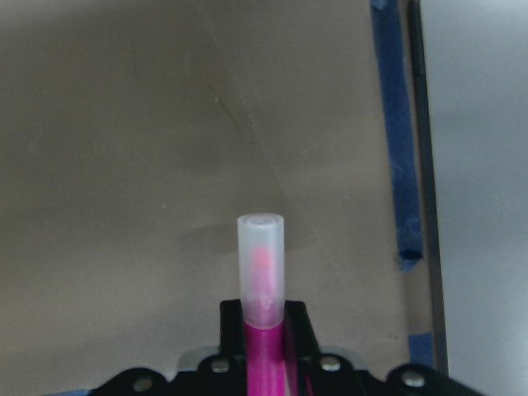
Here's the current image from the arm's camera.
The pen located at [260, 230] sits 1.6 in from the gripper's fingertips.
